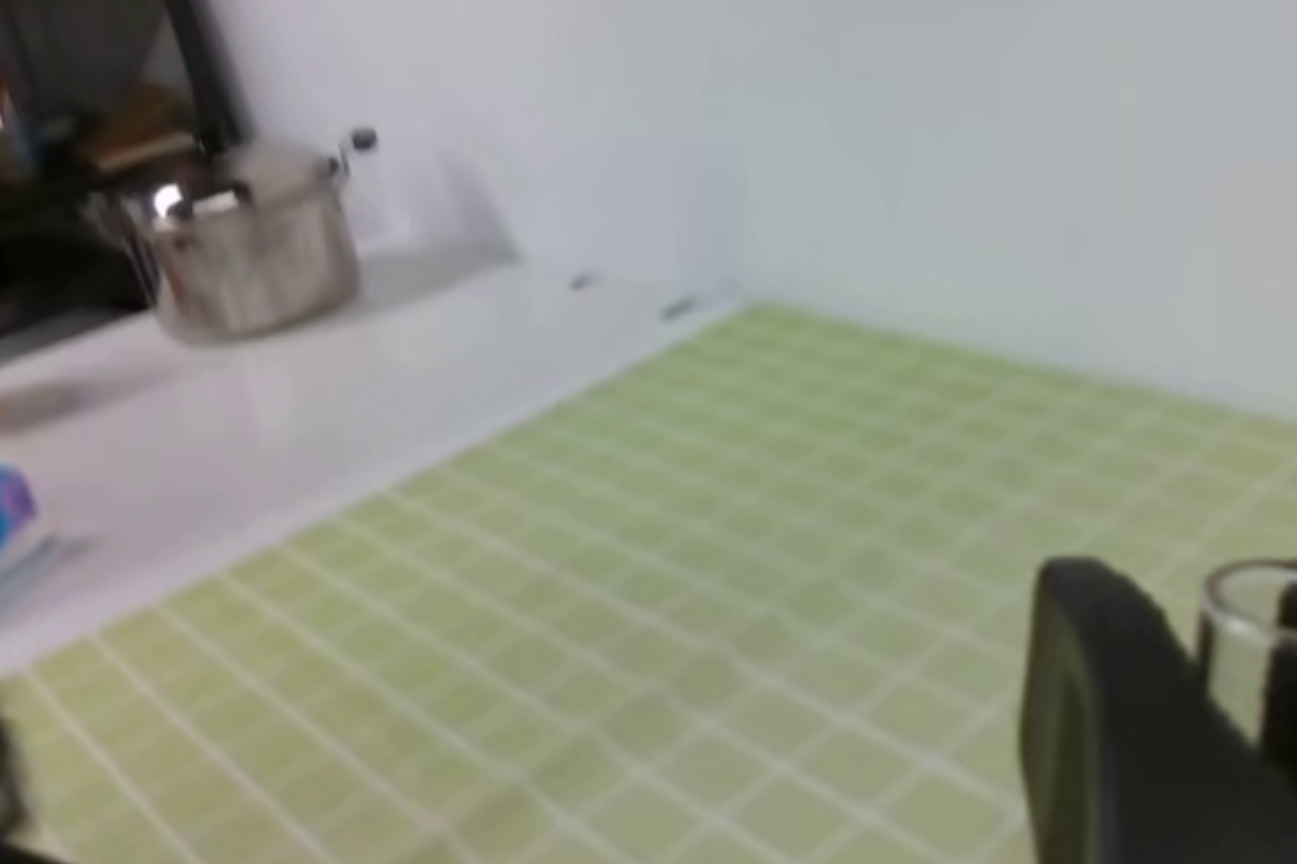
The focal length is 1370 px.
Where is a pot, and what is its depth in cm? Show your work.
Location: (243, 252)
Opposite edges: (236, 151), (295, 320)
Size in the image = √((295 - 236)² + (320 - 151)²) = 179 px
Physical size ≈ 18.0 cm
Depth = focal length × physical size / size in the image = 1370 × 18.0 / 179 = 137.8 cm
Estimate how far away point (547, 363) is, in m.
1.095
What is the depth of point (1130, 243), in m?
0.826
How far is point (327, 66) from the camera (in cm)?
153.4
